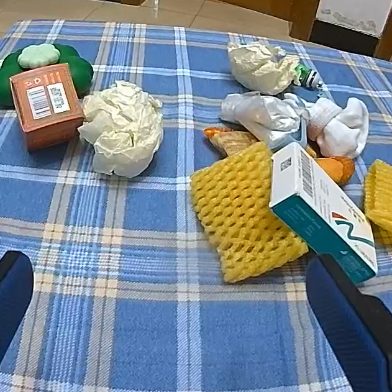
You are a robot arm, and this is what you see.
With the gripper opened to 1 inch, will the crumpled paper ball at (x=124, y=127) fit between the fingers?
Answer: No
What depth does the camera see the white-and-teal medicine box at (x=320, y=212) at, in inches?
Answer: 7
